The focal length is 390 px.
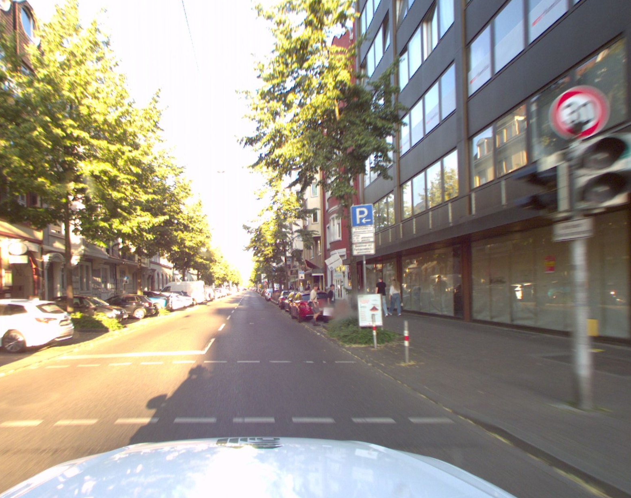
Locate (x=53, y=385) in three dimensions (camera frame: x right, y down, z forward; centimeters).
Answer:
(-442, 226, 572)

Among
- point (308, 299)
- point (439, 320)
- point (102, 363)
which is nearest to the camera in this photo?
point (102, 363)

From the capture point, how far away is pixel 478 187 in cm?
1433

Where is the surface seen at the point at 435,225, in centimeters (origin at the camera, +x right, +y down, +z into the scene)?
(455, -85, 1697)

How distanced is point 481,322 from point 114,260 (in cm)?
2790

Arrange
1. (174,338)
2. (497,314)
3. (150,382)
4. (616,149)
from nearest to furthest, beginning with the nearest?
(616,149) → (150,382) → (174,338) → (497,314)

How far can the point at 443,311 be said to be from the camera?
16379mm

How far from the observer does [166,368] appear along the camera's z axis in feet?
23.6

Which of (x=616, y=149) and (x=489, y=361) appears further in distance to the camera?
(x=489, y=361)

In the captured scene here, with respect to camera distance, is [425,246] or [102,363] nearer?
[102,363]

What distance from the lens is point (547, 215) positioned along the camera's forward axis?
5.57 meters

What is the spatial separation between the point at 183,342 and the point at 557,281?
9.92 metres

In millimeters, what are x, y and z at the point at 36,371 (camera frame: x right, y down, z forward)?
(-5679, 2436, 6875)

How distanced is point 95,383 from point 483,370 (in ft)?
22.0

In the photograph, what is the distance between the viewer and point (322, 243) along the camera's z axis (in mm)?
39948

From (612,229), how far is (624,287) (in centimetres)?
120

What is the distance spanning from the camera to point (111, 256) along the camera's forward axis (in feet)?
106

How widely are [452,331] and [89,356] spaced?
10304 mm

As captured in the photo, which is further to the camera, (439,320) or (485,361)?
(439,320)

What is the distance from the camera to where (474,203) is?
12.1m

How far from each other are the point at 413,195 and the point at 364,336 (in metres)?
10.1

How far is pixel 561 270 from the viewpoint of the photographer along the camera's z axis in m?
10.7

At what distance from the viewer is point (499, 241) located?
42.9ft
